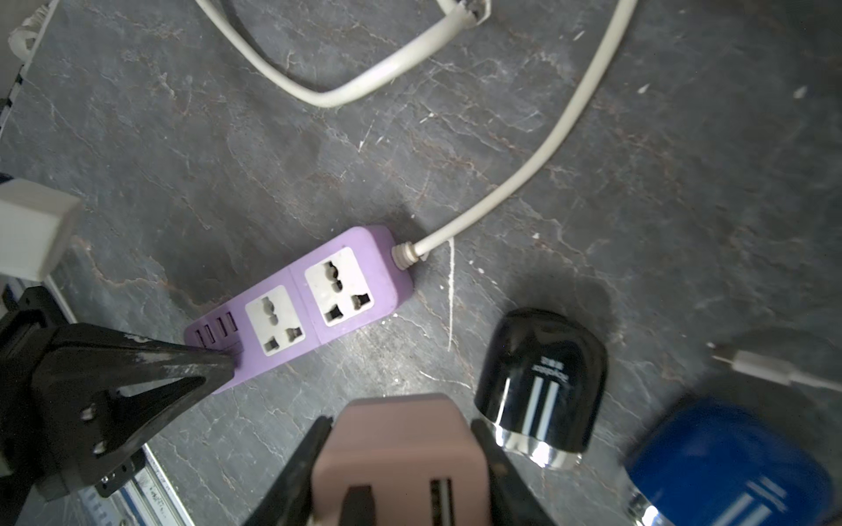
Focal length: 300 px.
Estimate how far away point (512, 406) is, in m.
0.14
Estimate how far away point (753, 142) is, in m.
0.13
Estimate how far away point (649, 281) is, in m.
0.15
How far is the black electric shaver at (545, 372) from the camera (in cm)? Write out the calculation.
True span ~ 6.6 cm
Opposite edges: (521, 453), (562, 316)
Apparent span = sqrt((562 - 521)**2 + (453 - 316)**2) = 143 px
Depth = focal length * true span / apparent span = 300 * 6.6 / 143 = 13.8 cm
